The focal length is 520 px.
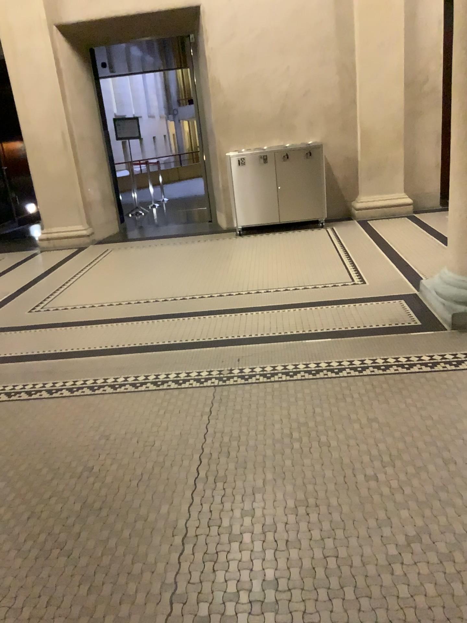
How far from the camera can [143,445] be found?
2381 mm

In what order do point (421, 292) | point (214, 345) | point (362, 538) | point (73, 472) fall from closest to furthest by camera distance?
1. point (362, 538)
2. point (73, 472)
3. point (214, 345)
4. point (421, 292)

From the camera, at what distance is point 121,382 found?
9.97ft

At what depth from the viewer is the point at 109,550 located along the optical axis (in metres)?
1.80

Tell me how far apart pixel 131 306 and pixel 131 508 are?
247 centimetres

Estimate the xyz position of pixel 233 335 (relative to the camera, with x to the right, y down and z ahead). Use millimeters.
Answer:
(7, 211, 3512)

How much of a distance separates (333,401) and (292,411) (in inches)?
8.5

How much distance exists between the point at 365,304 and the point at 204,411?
67.1 inches

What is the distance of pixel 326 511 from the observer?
1859 millimetres

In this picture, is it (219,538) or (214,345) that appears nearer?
(219,538)

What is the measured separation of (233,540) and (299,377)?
121 centimetres

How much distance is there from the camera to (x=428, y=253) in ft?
15.5

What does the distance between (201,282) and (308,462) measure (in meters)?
2.84

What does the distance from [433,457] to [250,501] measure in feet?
2.48

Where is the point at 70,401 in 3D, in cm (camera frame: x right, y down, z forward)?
(-90, 54, 288)

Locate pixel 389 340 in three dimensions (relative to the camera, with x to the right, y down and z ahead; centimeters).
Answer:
(96, 22, 318)

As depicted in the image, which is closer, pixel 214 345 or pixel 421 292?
pixel 214 345

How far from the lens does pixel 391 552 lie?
5.44 ft

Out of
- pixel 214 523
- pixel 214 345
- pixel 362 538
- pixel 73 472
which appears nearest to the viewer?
pixel 362 538

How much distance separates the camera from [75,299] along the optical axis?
182 inches

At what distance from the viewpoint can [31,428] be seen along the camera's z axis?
2637 millimetres

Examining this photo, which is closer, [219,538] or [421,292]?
[219,538]

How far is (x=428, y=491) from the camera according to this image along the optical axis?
190 centimetres
